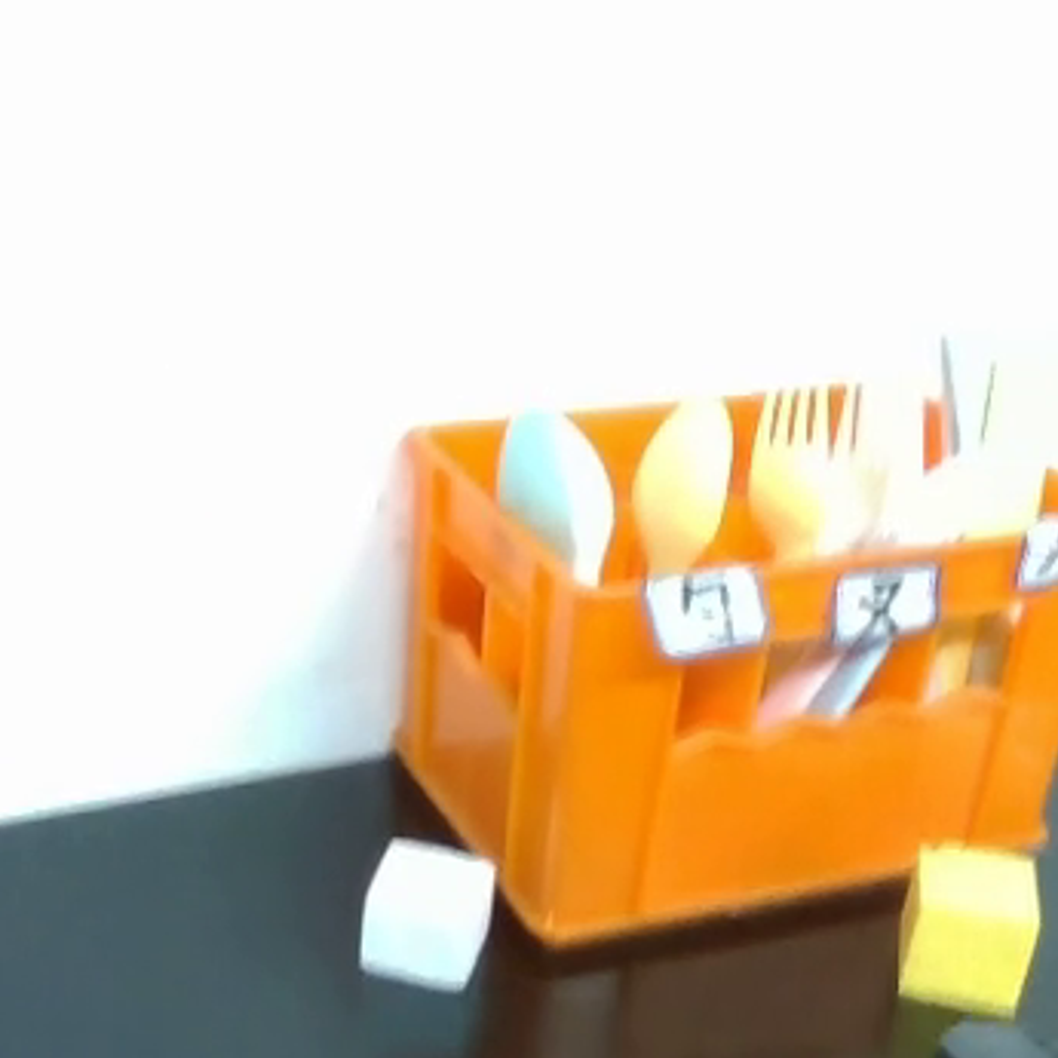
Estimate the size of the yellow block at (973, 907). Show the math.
Actual size ~ 5.1 cm
Opposite edges: (959, 1007), (982, 849)
Size in the image = sqrt((982 - 959)**2 + (1007 - 849)**2) = 160 px
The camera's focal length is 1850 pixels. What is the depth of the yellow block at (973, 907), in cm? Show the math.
Depth = focal length * actual size / size in the image = 1850 * 5.1 / 160 = 59.0 cm
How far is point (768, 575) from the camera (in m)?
0.55
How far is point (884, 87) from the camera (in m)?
0.66
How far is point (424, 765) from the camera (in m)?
0.69
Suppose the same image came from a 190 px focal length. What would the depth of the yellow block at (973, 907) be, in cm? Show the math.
Depth = focal length * actual size / size in the image = 190 * 5.1 / 160 = 6.1 cm
